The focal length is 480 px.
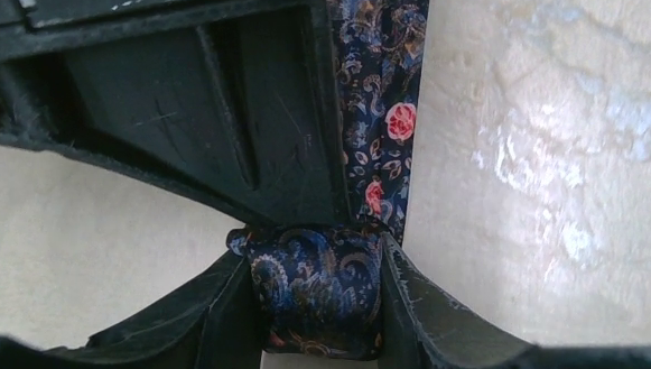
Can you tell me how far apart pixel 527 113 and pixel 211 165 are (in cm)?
10.7

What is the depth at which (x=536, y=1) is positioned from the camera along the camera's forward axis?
0.542 ft

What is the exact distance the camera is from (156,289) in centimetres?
16.4

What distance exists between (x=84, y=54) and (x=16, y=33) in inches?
0.62

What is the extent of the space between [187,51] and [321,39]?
0.027 meters

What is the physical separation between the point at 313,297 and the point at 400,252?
0.99 inches

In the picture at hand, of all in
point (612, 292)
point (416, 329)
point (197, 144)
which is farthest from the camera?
point (612, 292)

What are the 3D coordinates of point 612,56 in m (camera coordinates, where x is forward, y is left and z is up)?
(0.160, -0.099, 0.044)

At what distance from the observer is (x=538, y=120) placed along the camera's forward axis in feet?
0.523

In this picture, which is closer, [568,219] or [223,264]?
[223,264]

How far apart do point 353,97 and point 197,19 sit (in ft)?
0.237

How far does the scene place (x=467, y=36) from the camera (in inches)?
6.53

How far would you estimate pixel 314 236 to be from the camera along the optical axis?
0.421 feet

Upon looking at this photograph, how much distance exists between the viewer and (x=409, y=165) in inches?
6.10

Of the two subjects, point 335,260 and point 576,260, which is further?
point 576,260

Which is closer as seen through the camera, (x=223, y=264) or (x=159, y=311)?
(x=159, y=311)

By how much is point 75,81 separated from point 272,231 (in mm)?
59

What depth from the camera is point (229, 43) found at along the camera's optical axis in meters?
0.096

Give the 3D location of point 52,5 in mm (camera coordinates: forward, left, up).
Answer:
(77, 43, 29)

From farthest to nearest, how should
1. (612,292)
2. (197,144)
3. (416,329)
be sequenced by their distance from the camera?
1. (612,292)
2. (197,144)
3. (416,329)

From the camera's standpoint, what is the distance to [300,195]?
0.409 feet

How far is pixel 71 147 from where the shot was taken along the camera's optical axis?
0.101 meters

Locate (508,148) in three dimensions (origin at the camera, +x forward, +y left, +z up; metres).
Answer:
(0.159, -0.061, 0.012)
